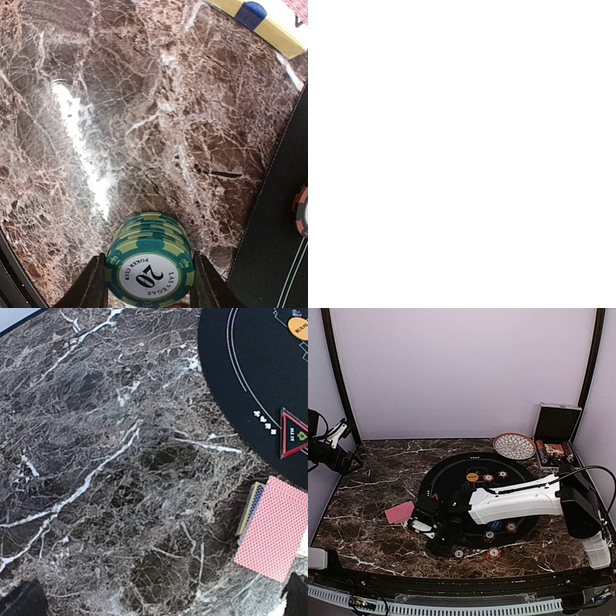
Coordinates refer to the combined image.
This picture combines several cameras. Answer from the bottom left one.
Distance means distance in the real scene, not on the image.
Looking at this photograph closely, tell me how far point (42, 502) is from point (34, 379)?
0.185 metres

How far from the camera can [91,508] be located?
347mm

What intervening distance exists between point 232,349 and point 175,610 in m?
0.357

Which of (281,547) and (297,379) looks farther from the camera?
(297,379)

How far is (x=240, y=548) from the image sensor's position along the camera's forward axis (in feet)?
0.964

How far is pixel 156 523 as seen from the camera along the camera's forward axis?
33.9 cm

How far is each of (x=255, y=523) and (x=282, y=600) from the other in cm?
11.0

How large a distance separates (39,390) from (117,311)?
0.179m

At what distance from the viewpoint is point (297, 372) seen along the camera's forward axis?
1.263ft

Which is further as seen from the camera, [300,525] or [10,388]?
[10,388]

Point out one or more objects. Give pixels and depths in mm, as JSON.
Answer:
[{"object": "orange button", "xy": [303, 329], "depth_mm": 405}]

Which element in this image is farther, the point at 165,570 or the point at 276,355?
the point at 276,355

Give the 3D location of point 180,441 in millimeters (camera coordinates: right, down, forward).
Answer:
(34, -25, 366)

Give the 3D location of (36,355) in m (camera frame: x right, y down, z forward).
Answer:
(-0.184, -0.163, 0.414)

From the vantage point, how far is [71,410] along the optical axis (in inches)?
15.13

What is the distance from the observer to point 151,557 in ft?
1.078

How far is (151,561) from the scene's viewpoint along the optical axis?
327mm

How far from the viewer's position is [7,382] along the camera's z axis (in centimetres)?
40.3
